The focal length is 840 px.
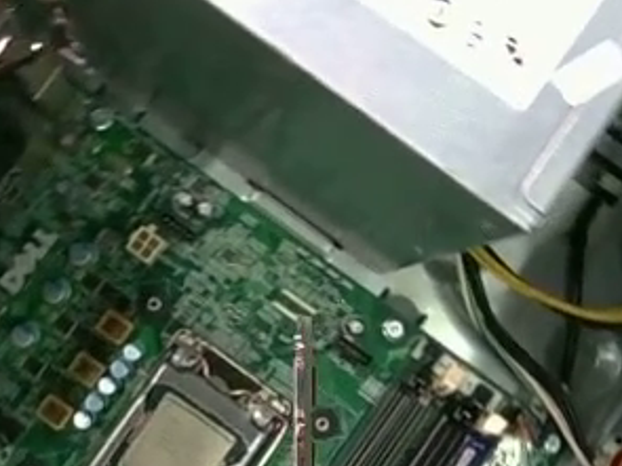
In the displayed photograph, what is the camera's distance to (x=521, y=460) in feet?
1.023

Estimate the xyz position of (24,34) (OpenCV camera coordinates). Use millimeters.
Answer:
(-91, -62, 262)

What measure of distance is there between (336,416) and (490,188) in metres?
0.155

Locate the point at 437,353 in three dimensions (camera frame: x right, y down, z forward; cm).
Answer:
(4.6, 4.4, 30.7)

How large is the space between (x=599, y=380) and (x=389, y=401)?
0.088 metres

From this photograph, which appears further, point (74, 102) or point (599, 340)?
point (599, 340)

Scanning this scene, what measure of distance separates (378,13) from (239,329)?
0.519 ft

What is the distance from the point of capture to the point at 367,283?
32.0cm

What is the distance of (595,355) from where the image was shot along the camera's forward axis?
0.330 meters

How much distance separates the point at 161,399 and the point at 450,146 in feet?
0.539

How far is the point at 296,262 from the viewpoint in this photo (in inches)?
12.20

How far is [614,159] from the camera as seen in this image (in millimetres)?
340

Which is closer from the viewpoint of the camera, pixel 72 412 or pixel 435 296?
pixel 72 412

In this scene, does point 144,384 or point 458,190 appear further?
point 144,384

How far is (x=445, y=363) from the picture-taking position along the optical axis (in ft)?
0.999

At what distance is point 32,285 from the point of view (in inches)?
11.71

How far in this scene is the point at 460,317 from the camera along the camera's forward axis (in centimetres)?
32.3
